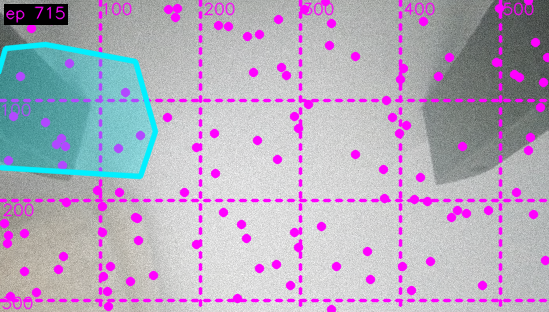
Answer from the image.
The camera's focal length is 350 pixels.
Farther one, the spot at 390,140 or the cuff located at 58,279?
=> The spot at 390,140.
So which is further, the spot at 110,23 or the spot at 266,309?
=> The spot at 266,309.
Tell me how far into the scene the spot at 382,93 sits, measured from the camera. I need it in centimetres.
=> Approximately 9.5 centimeters.
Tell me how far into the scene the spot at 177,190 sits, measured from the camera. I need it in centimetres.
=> Approximately 10.9 centimeters.
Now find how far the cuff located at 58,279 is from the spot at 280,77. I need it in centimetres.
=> Approximately 7.2 centimeters.
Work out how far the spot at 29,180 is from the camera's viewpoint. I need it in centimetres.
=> Approximately 10.9 centimeters.
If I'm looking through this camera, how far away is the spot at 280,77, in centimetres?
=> Approximately 9.4 centimeters.
